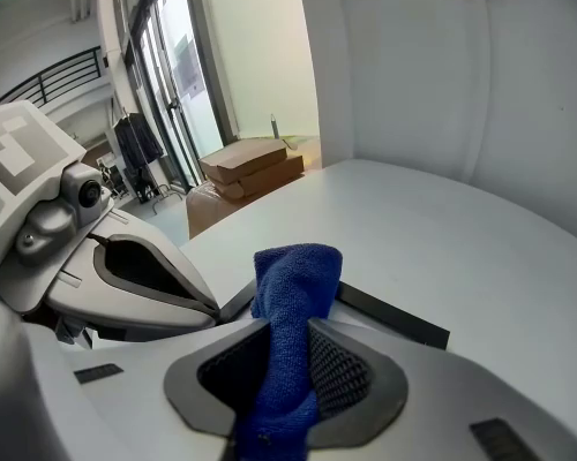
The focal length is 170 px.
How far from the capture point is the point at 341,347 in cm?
6.4

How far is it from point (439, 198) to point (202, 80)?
1585 millimetres

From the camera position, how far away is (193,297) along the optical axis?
11.0 centimetres

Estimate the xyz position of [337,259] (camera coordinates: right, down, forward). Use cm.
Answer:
(3.5, 2.1, 12.1)

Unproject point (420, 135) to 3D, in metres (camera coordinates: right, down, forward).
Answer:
(0.278, -0.201, 0.291)

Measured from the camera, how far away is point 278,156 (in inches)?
16.91

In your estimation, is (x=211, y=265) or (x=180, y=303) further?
(x=211, y=265)

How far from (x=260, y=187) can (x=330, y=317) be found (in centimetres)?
37.4

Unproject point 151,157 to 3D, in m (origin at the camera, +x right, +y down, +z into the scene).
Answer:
(-1.947, -1.054, 2.010)

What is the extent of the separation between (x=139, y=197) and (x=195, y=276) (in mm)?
3676

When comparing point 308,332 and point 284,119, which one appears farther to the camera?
point 284,119

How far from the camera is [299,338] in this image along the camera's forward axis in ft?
0.304

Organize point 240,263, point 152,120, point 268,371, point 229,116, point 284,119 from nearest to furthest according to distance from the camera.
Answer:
point 268,371 → point 240,263 → point 284,119 → point 229,116 → point 152,120

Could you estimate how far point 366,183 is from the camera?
0.289 metres

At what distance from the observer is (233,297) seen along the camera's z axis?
0.455 ft

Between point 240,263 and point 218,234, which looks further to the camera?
point 218,234

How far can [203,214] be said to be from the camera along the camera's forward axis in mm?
511

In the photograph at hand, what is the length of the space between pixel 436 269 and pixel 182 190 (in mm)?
3114

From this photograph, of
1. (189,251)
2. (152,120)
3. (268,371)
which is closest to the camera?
(268,371)

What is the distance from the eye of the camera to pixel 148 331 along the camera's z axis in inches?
2.90

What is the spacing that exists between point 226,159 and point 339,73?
33.6cm

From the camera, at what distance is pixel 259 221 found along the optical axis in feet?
0.808
